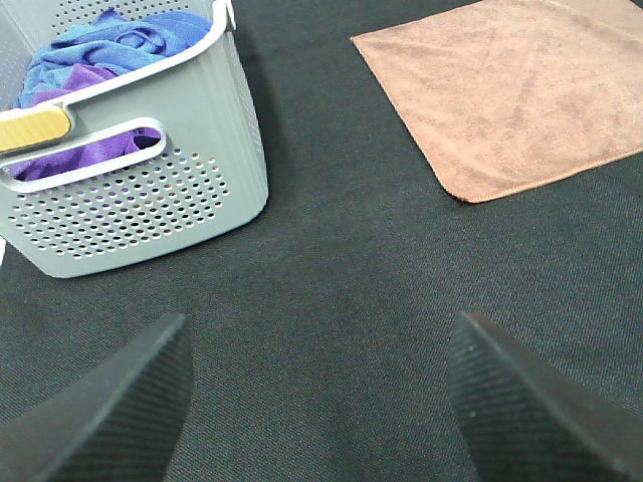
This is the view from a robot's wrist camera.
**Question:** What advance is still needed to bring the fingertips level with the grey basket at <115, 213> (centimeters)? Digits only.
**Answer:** 28.7

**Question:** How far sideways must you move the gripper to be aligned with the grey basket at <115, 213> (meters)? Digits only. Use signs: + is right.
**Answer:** -0.165

